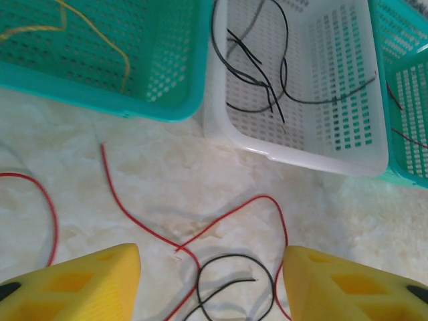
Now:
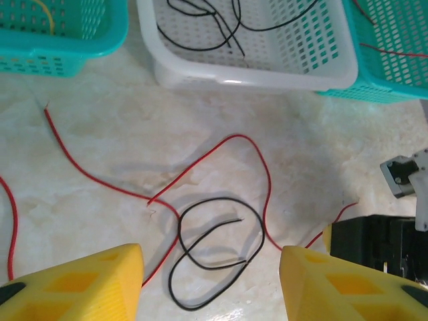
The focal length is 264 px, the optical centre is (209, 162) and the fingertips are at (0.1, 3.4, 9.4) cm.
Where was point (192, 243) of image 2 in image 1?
[207, 295]
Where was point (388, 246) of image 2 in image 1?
out of view
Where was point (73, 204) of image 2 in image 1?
[107, 239]
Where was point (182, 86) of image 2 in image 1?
[225, 144]
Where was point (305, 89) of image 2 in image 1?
[336, 172]
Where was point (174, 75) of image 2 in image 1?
[223, 137]
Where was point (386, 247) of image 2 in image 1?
out of view
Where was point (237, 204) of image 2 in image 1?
[254, 264]
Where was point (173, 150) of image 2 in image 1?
[205, 201]
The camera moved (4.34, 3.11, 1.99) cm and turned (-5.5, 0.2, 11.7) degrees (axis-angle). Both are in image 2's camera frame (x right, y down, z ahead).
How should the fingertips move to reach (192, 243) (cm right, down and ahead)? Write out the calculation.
Match in image 1: (207, 295)
Lens distortion: small
Corrected for the turn = (207, 295) rotated by (5.5, -0.2, -11.7) degrees = (230, 263)
Shift in x = 230 − 192 = 38 px
Pixels from centre = 230 − 209 = 21 px
Depth = (focal length × move right − pixels from centre × move ahead) ÷ shift = (264 × 4.34 − 21 × 1.99) ÷ 38 = (1145.76 − 41.79) ÷ 38 = 1103.97 ÷ 38 = 29.1 cm
Right of the camera = (x − centre x) × depth ÷ focal length = (192 − 209) × 29.1 ÷ 264 = -1.9 cm
Down from the camera = (y − centre y) × depth ÷ focal length = (243 − 162) × 29.1 ÷ 264 = 8.9 cm
Offset = (right, down, depth) − fingertips = (-1.9, 8.9, 29.1) − (0.1, 3.4, 9.4) = (-2.0, 5.5, 19.7) cm
Between the fingers? no
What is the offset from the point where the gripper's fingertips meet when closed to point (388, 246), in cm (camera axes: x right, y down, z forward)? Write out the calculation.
Match in image 1: out of view, so can't triangulate
Estimated depth ≈ 23.8 cm
Right of the camera ≈ 16.4 cm
Down from the camera ≈ 7.7 cm
Offset = (right, down, depth) − fingertips = (16.4, 7.7, 23.8) − (0.1, 3.4, 9.4) = (16.3, 4.3, 14.4) cm
Between the fingers? no
